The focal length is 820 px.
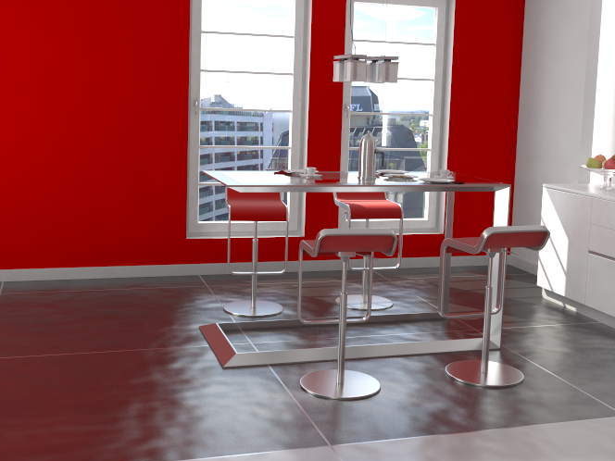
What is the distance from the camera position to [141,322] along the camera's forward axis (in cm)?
532

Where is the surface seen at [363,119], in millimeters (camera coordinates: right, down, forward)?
(486, -962, 7087)

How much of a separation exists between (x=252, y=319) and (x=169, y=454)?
82.1 inches

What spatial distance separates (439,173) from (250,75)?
6.84 feet

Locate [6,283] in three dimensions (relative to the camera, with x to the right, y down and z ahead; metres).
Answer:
(-2.27, 0.40, 6.24)

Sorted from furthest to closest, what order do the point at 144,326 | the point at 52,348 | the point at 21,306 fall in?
1. the point at 21,306
2. the point at 144,326
3. the point at 52,348

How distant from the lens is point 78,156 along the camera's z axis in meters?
6.33

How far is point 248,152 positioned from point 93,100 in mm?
1330

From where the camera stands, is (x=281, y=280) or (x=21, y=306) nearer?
(x=21, y=306)

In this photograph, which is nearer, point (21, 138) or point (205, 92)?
point (21, 138)

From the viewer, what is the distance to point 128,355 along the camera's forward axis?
15.3 feet

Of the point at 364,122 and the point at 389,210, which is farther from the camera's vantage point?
the point at 364,122

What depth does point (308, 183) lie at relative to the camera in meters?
4.53

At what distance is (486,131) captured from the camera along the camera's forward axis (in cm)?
732

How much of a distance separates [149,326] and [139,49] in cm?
230

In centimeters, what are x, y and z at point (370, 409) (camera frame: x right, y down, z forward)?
(30, 85, 398)

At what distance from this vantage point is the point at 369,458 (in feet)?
11.3

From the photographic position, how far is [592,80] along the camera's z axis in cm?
646

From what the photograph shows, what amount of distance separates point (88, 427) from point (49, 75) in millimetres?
3364

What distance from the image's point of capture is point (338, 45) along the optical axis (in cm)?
678

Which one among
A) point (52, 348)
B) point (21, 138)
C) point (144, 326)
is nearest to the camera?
point (52, 348)

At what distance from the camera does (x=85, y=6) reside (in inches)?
242

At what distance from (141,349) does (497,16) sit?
4393 mm
